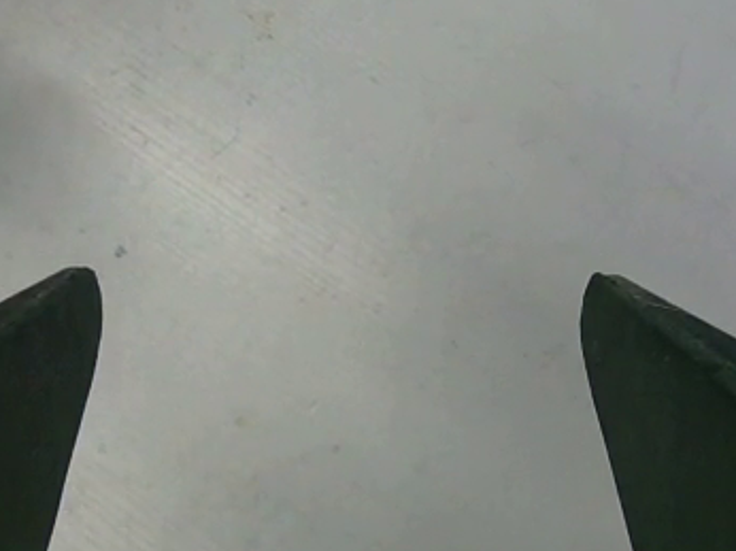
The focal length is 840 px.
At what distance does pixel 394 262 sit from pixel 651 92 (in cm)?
15.2

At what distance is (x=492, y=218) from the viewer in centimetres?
39.2

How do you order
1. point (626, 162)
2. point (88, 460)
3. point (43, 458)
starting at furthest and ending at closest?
point (626, 162)
point (88, 460)
point (43, 458)

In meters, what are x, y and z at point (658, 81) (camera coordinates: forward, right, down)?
(0.404, 0.143, -0.095)

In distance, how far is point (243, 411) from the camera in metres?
0.38

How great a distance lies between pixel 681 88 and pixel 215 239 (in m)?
0.24

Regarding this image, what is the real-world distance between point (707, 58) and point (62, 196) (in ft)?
1.04

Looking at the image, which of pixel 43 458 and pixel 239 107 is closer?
pixel 43 458

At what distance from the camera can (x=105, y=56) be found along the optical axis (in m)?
0.39

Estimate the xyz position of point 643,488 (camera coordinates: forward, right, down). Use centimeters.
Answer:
(12.3, 3.9, 3.0)

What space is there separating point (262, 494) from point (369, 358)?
7.4 cm

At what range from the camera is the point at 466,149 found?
0.40 meters

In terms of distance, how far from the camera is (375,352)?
0.38 m

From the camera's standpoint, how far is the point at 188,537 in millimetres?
370

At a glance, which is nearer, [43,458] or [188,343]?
[43,458]

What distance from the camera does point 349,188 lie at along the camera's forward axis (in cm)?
38.9

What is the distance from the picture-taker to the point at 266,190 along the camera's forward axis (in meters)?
0.39

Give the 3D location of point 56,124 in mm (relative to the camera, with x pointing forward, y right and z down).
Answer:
(383, -146, -70)

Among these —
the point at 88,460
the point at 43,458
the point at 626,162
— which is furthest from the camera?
the point at 626,162

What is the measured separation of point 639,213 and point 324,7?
0.18 meters

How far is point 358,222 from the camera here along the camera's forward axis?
0.39 meters

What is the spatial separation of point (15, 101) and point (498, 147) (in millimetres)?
229
